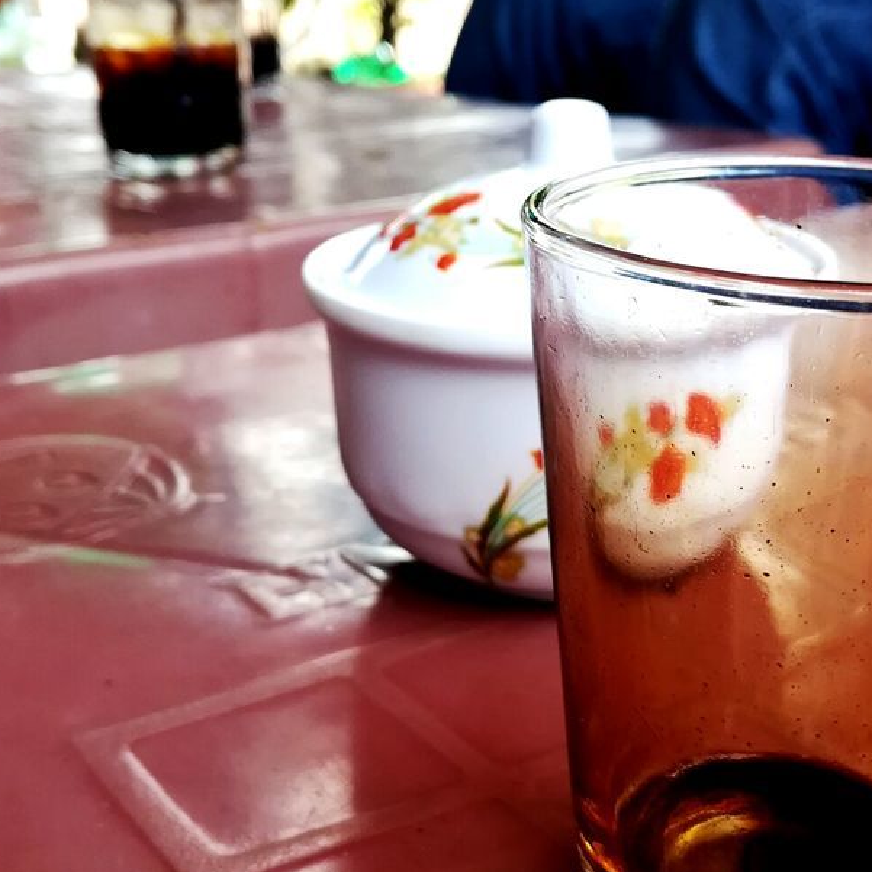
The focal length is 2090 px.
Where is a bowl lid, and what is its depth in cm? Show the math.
Pixel: (483, 244)
Edge pixels: (305, 285), (814, 241)
Apparent span = √((814 − 305)² + (285 − 241)²) = 511 px
Physical span ≈ 10.3 cm
Depth = focal length × physical span ÷ apparent span = 2090 × 10.3 ÷ 511 = 42.1 cm
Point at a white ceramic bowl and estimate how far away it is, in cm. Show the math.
Pixel: (480, 348)
Edge pixels: (350, 478), (718, 192)
Apparent span = √((718 − 350)² + (478 − 192)²) = 466 px
Physical span ≈ 9.3 cm
Depth = focal length × physical span ÷ apparent span = 2090 × 9.3 ÷ 466 = 41.7 cm
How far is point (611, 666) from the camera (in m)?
0.35
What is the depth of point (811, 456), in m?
0.34
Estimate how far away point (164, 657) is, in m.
0.41
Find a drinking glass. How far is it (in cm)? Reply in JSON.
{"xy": [158, 19], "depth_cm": 77.8}
